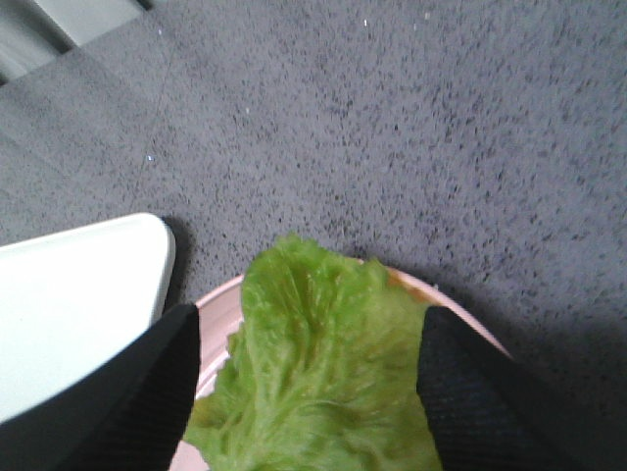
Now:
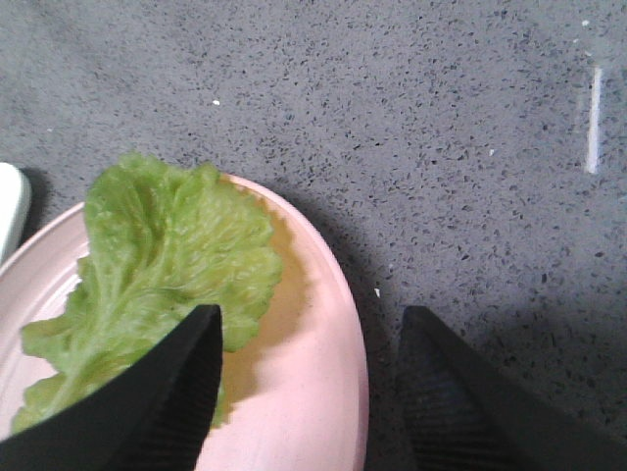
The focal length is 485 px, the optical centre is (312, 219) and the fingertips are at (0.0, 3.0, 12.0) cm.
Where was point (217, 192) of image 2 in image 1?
[386, 297]
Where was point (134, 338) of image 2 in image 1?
[299, 462]
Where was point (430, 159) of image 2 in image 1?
out of view
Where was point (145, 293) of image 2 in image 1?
[308, 407]
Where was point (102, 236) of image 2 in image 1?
[260, 329]
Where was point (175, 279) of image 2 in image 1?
[338, 391]
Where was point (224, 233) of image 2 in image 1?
[395, 345]
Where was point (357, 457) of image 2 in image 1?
out of view
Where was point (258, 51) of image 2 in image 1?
[412, 103]
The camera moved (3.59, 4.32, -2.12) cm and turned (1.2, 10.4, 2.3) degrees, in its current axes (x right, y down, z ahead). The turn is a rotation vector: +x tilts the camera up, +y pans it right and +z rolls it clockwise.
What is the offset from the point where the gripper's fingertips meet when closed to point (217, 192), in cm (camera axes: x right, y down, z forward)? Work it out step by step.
Match in image 1: (386, 297)
Lens distortion: small
With the camera's turn undone = (386, 297) rotated by (-1.2, -10.4, -2.3) degrees = (301, 305)
Shift in y = 305 - 192 = 113 px
Pixels from centre = 305 - 219 = 86 px
Depth = (focal length * move down - pixels from centre * move ahead) / shift = (485 * 4.32 - 86 * (-2.12)) / 113 = (2095.2 - (-182.32)) / 113 = 2277.52 / 113 = 20.2 cm
Right of the camera = (x - centre x) * depth / focal length = (217 - 312) * 20.2 / 485 = -4.0 cm
Down from the camera = (y - centre y) * depth / focal length = (192 - 219) * 20.2 / 485 = -1.1 cm
Offset = (right, down, depth) - fingertips = (-4.0, -1.1, 20.2) - (0.0, 3.0, 12.0) = (-4.0, -4.1, 8.2) cm
Would the fingertips close on that exact spot? no
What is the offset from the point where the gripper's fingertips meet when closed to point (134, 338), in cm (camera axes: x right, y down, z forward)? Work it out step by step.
Match in image 1: (299, 462)
Lens distortion: small
With the camera's turn undone = (299, 462) rotated by (-1.2, -10.4, -2.3) degrees = (219, 482)
Shift in y = 482 - 338 = 144 px
Pixels from centre = 482 - 219 = 263 px
Depth = (focal length * move down - pixels from centre * move ahead) / shift = (485 * 4.32 - 263 * (-2.12)) / 144 = (2095.2 - (-557.56)) / 144 = 2652.76 / 144 = 18.4 cm
Right of the camera = (x - centre x) * depth / focal length = (134 - 312) * 18.4 / 485 = -6.8 cm
Down from the camera = (y - centre y) * depth / focal length = (338 - 219) * 18.4 / 485 = 4.5 cm
Offset = (right, down, depth) - fingertips = (-6.8, 4.5, 18.4) - (0.0, 3.0, 12.0) = (-6.8, 1.5, 6.4) cm
Would the fingertips close on that exact spot? no
